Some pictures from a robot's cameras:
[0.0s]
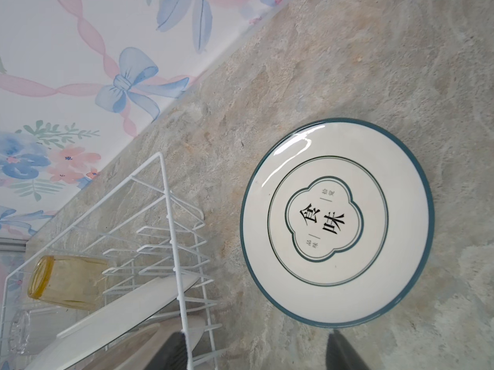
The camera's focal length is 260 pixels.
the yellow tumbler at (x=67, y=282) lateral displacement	left: 288 mm
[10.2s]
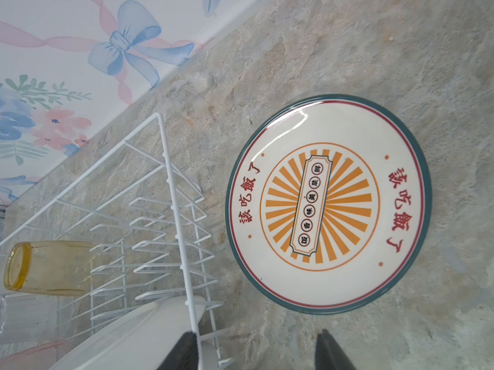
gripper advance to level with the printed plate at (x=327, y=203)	168 mm
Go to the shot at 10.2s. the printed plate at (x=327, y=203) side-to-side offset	right: 73 mm
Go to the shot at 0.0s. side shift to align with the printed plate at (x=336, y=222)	right: 87 mm
